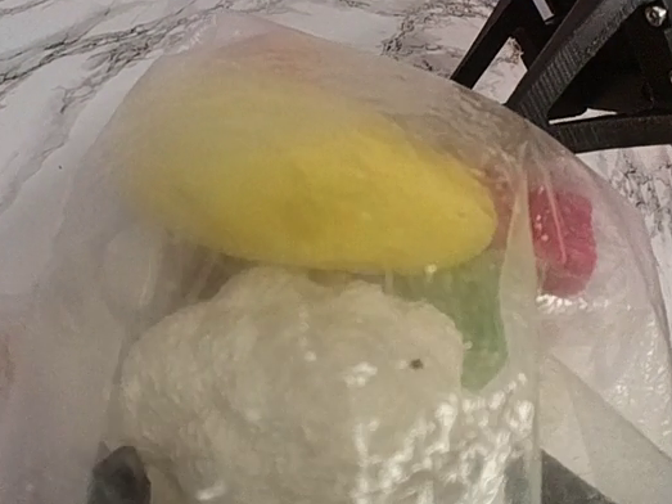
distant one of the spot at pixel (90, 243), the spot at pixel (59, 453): the spot at pixel (90, 243)
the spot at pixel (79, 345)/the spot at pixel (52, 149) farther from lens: the spot at pixel (52, 149)
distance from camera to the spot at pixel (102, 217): 174 millimeters
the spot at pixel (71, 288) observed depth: 155 millimeters
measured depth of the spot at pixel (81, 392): 137 millimeters
